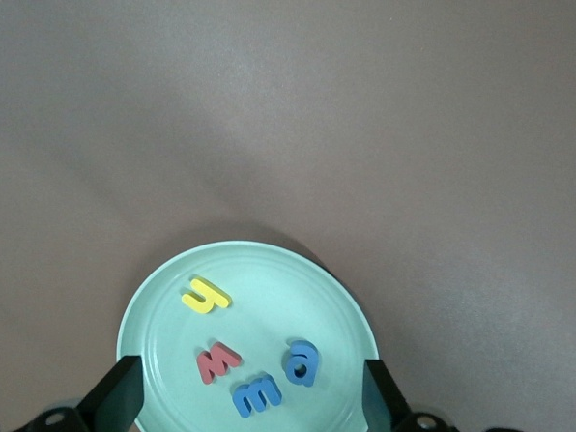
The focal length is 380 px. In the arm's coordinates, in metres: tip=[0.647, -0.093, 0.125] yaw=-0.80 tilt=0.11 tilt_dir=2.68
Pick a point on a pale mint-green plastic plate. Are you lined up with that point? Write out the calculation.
Pale mint-green plastic plate: at (288, 300)
Spot straight below the gripper: (281, 295)
Error right in the image ≈ 0.005 m
Error up in the image ≈ -0.003 m
Image right, in the arm's axes = (cos(yaw), sin(yaw)) = (cos(-0.80), sin(-0.80)) = (0.697, -0.717)
Image up, in the arm's axes = (-sin(yaw), cos(yaw)) = (0.717, 0.697)
Move = error right × image right + error up × image up = 0.005 × (0.697, -0.717) + (-0.003) × (0.717, 0.697) = (0.001, -0.006) m
Goal = tip + move = (0.647, -0.093) + (0.001, -0.006) = (0.648, -0.099) m
Length of the move = √(0.001² + (-0.006)²) = 0.006 m
Lined up (within 0.02 m)? 0.006 < 0.02, so yes
